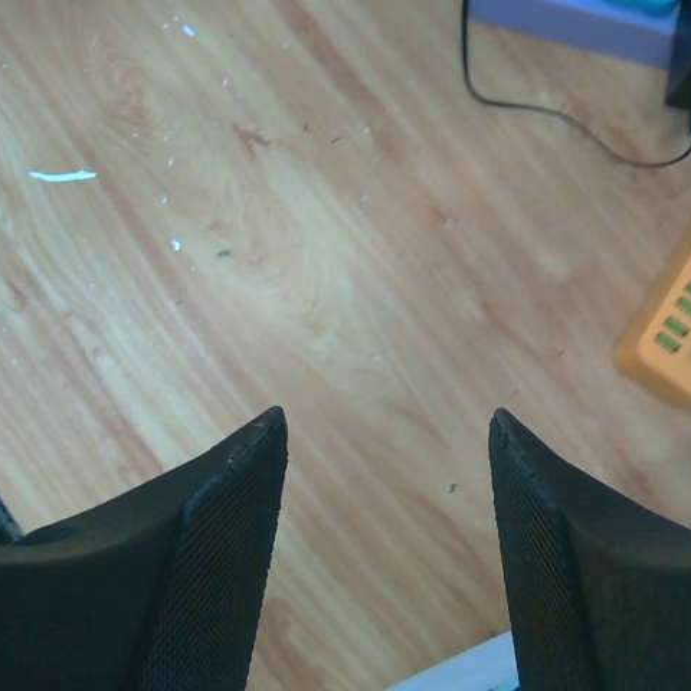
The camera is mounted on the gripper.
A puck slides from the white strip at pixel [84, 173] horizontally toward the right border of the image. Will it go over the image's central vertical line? Yes
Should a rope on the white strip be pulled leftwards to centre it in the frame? No
